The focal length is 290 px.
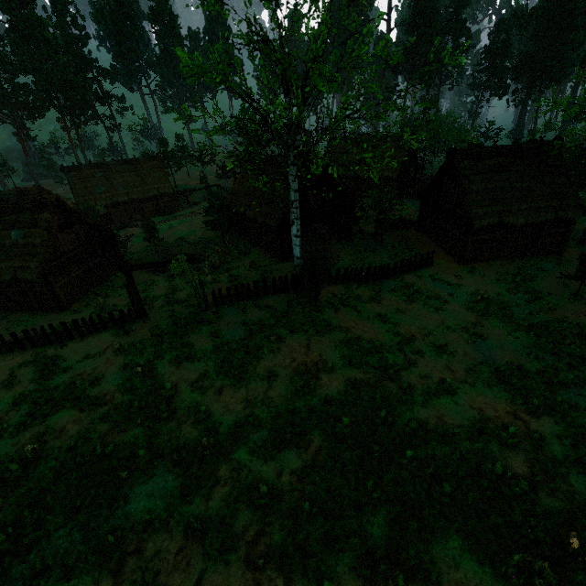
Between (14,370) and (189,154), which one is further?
(189,154)

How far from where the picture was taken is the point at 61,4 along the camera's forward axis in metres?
53.8

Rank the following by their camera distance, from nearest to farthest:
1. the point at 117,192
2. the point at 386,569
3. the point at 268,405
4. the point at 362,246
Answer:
1. the point at 386,569
2. the point at 268,405
3. the point at 362,246
4. the point at 117,192

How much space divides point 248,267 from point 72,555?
1759cm

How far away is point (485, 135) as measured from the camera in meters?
62.6

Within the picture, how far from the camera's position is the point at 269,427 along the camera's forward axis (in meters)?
10.8

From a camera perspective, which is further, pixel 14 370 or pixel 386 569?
pixel 14 370

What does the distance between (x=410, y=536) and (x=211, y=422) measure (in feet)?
23.5

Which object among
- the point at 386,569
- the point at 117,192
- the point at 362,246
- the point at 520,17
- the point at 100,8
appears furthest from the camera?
the point at 100,8

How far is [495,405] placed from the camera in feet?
36.2

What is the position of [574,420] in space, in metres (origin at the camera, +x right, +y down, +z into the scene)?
(9.65, 4.38, 10.04)

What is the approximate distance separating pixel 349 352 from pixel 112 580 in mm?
11039

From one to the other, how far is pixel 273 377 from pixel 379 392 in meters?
4.49

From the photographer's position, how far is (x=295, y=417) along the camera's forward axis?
36.1 ft

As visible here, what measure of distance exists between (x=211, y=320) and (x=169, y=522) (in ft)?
33.3

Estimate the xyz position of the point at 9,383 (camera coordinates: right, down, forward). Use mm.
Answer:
(-13684, 4355, 14148)

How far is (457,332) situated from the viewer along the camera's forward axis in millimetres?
16250

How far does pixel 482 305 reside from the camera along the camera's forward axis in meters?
18.3

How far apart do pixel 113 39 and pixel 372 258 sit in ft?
276

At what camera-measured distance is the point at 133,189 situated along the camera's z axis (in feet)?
135

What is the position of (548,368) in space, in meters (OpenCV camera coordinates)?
(11.44, 3.38, 13.09)

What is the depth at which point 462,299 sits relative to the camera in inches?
746

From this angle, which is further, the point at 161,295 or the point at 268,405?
the point at 161,295
